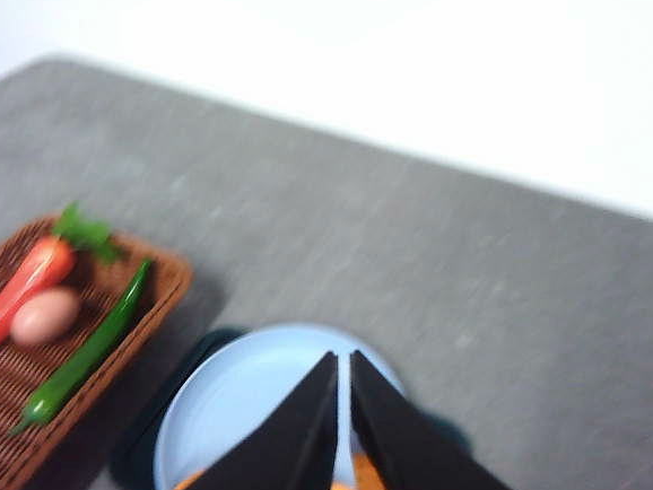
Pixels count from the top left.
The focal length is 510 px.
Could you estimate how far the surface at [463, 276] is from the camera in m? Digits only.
0.579
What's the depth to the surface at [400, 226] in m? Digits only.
0.638
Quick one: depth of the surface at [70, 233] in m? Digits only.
0.516
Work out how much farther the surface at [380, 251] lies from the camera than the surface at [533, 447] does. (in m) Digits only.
0.169
